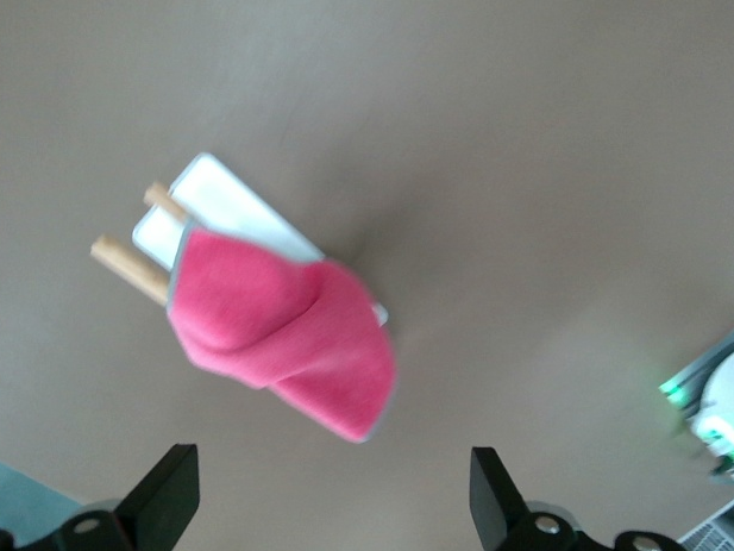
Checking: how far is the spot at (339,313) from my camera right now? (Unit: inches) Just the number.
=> 14.0
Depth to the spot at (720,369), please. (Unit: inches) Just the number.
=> 21.8
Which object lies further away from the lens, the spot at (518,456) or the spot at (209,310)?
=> spot at (518,456)
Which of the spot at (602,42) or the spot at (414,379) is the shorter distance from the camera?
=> spot at (602,42)
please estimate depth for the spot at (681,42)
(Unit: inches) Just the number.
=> 16.8
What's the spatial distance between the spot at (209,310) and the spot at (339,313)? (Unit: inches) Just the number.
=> 3.8
